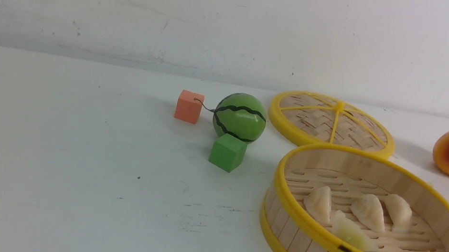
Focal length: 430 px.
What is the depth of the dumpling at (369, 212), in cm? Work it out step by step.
Physical size ≈ 4.7 cm
Edge pixels: (360, 198), (384, 232)
Size in pixels = sqrt((384 - 360)^2 + (232 - 198)^2) = 42 px
Distance = focal length * physical size / size in pixels = 430 * 4.7 / 42 = 48.1 cm
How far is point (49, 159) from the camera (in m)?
0.523
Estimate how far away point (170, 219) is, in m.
0.483
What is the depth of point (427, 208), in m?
0.535
